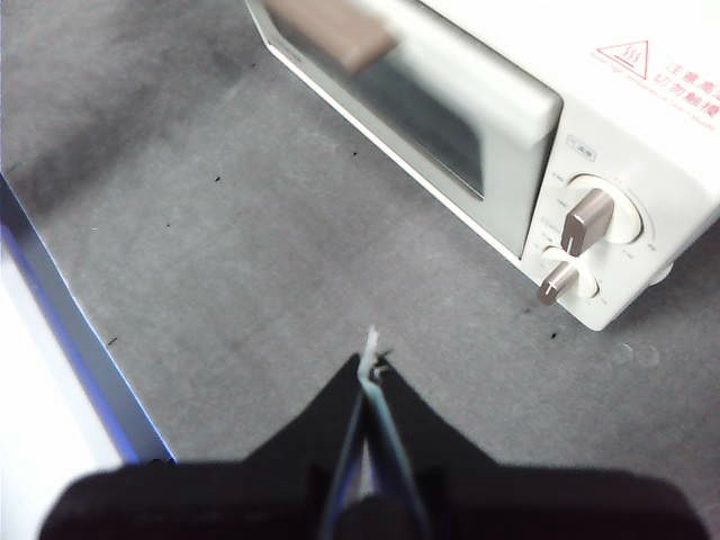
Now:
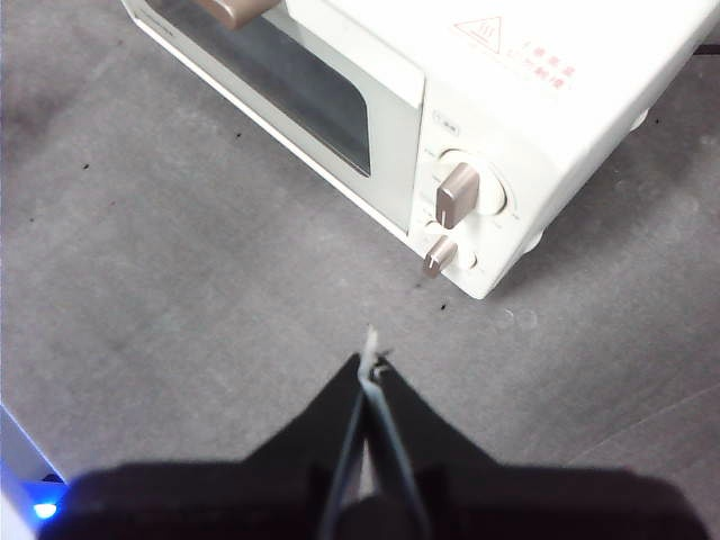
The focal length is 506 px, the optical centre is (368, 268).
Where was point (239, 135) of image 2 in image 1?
[355, 153]
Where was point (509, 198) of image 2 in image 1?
[646, 227]
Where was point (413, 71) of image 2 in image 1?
[546, 99]
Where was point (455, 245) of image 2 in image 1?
[576, 273]
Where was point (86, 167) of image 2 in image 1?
[217, 179]
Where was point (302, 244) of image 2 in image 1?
[409, 261]
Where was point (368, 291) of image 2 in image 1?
[474, 313]
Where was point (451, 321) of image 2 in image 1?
[562, 351]
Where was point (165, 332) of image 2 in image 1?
[278, 336]
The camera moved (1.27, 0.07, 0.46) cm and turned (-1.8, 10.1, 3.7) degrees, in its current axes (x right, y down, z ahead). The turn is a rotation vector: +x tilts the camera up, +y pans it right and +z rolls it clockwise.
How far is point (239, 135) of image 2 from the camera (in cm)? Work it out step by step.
Same point in image 1: (355, 153)
Lens distortion: small
Corrected for the turn = (355, 153) rotated by (1.8, -10.1, -3.7) degrees = (256, 137)
Shift in x = 256 - 239 = 17 px
Pixels from centre = 256 - 368 = -112 px
Depth = (focal length * move right - pixels from centre * move ahead) / shift = (506 * 1.27 - (-112) * 0.46) / 17 = (642.62 - (-51.52)) / 17 = 694.14 / 17 = 40.8 cm
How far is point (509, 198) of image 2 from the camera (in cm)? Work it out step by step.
Same point in image 1: (646, 227)
Lens distortion: small
Corrected for the turn = (646, 227) rotated by (1.8, -10.1, -3.7) degrees = (536, 201)
Shift in x = 536 - 509 = 27 px
Pixels from centre = 536 - 368 = 168 px
Depth = (focal length * move right - pixels from centre * move ahead) / shift = (506 * 1.27 - 168 * 0.46) / 27 = (642.62 - 77.28) / 27 = 565.34 / 27 = 20.9 cm
